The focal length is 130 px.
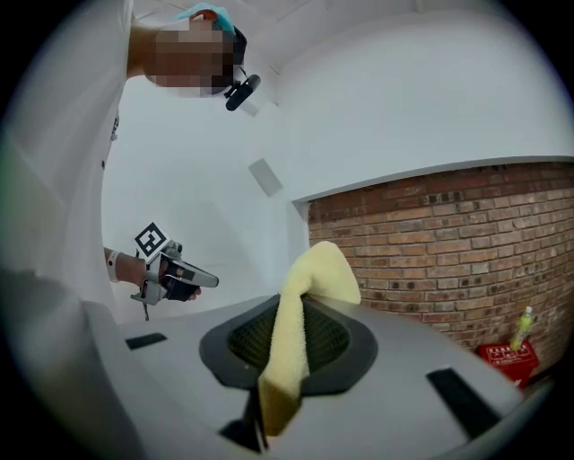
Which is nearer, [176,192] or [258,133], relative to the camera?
[176,192]

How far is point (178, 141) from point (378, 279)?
1216 mm

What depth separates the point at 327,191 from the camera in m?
0.681

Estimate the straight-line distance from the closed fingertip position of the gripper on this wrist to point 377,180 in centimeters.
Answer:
64.4

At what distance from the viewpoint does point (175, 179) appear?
482 millimetres

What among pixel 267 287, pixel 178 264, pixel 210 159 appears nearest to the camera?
pixel 178 264

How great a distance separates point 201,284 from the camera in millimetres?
237

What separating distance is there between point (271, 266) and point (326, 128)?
2.880ft

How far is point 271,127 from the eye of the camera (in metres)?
0.845

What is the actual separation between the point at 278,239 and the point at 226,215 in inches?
12.68

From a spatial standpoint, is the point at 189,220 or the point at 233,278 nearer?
the point at 189,220

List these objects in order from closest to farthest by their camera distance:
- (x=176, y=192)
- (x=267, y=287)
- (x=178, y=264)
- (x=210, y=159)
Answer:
(x=178, y=264)
(x=176, y=192)
(x=210, y=159)
(x=267, y=287)

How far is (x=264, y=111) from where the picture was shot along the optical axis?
84.6 centimetres

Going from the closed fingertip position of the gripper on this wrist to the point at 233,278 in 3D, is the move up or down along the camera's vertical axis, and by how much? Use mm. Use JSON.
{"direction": "down", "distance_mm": 200}

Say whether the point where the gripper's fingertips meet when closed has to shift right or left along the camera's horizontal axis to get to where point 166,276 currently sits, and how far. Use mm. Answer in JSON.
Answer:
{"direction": "left", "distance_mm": 238}

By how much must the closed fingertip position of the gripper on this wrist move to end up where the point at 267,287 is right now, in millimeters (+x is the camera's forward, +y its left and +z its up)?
(674, 123, -304)

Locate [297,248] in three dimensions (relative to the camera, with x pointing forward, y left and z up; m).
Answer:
(0.814, -0.050, -0.118)

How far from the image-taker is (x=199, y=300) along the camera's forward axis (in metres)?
0.496

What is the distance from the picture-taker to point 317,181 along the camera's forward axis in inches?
27.15

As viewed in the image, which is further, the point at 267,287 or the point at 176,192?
the point at 267,287

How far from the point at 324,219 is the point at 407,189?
49.0 centimetres

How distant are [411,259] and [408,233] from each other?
12.4 centimetres

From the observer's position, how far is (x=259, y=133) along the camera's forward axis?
2.686 feet

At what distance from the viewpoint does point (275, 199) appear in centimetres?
83.8

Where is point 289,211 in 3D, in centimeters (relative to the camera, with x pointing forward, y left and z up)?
(80.7, -0.1, 10.4)

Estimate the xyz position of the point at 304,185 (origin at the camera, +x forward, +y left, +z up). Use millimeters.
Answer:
(744, -87, 245)

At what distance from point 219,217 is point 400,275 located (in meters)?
0.929
